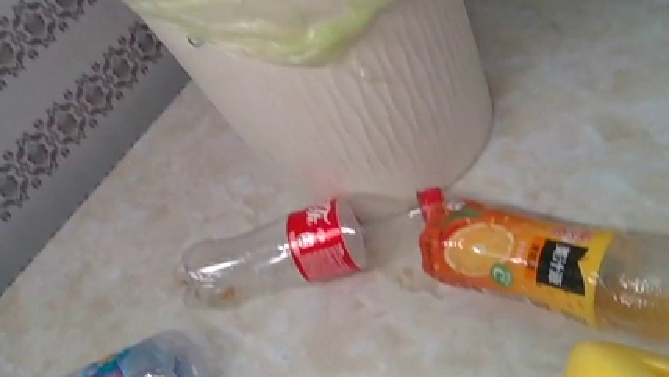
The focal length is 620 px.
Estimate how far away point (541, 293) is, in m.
0.382
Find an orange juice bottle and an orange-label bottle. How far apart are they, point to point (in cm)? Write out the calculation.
Orange juice bottle: at (663, 290), depth: about 34.9 cm
Orange-label bottle: at (483, 247), depth: about 40.9 cm
Difference across the image: about 8.4 cm
Depth difference = 40.9 - 34.9 = 6.0 cm
Distance = sqrt(difference across the image^2 + depth difference^2) = sqrt(8.4^2 + 6.0^2) = 10.3 cm
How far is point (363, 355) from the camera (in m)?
0.460
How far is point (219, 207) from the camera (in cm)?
67.8
